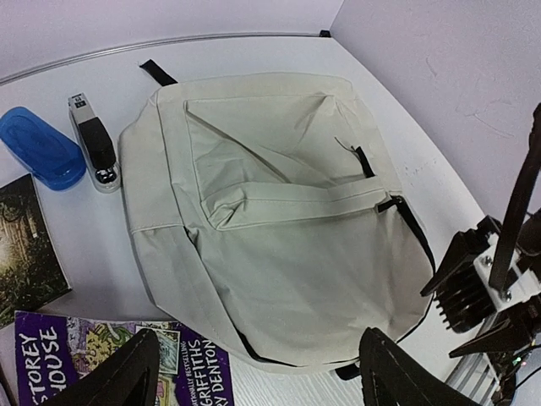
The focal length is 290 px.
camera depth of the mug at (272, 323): not in the image
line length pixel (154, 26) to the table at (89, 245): 436 mm
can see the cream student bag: YES
